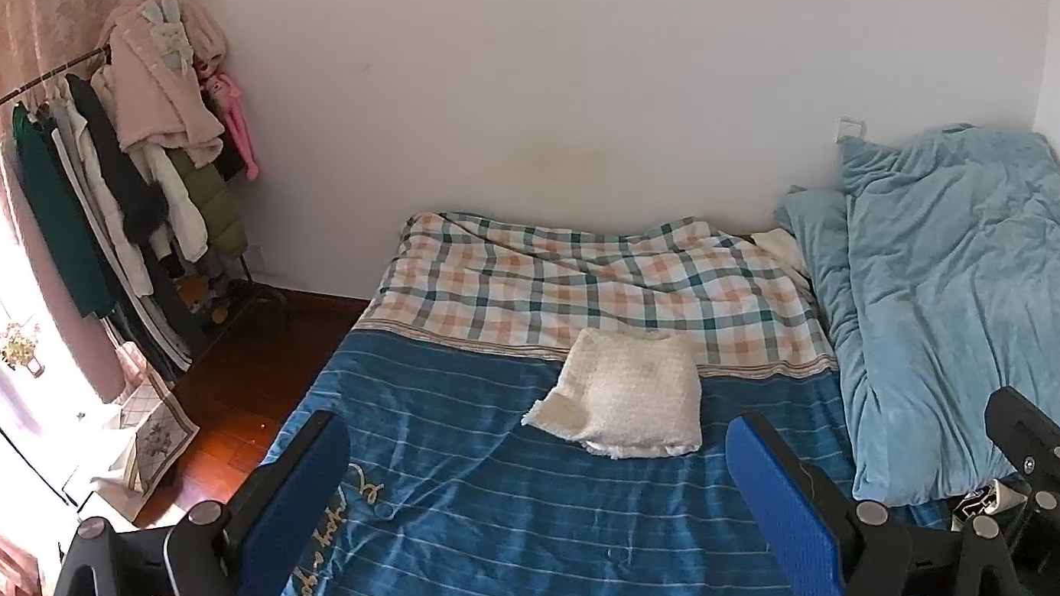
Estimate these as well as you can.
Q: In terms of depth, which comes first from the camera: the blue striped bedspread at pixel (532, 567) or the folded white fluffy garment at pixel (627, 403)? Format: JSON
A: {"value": "blue striped bedspread"}
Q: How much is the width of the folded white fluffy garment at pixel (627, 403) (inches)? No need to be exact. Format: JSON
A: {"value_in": 10}
